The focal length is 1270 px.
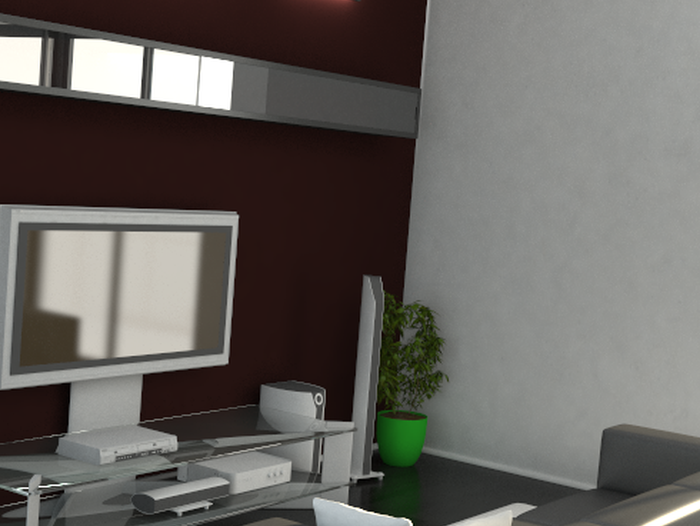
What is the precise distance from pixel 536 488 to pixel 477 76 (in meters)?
2.54

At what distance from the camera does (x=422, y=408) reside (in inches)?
307

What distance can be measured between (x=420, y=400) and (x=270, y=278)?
1.21m

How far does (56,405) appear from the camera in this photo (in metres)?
6.15

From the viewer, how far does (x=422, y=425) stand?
766 cm

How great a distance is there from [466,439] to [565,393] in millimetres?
780

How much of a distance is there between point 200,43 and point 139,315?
145 centimetres

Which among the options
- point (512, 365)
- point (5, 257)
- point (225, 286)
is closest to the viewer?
point (5, 257)

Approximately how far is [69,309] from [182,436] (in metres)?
0.83

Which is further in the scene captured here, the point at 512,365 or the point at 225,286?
the point at 512,365

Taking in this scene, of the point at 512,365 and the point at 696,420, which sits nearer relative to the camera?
the point at 696,420

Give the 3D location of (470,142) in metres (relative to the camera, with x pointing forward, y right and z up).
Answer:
(7.88, 0.75, 0.75)

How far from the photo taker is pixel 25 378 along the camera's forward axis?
18.9 ft

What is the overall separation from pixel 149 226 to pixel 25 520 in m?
1.46

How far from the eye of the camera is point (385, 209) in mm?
7967

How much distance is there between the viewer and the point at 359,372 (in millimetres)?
7297

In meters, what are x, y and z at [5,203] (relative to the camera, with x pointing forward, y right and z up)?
(5.80, -1.51, 0.26)

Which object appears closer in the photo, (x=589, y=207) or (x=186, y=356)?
(x=186, y=356)

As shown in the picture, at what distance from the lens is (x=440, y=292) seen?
804 centimetres

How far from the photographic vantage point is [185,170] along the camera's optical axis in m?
6.61

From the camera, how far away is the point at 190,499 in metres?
5.95

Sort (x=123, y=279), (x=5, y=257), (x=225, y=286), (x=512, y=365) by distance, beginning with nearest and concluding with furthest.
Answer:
(x=5, y=257)
(x=123, y=279)
(x=225, y=286)
(x=512, y=365)

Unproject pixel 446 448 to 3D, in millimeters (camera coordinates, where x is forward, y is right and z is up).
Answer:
(8024, 612, -1174)
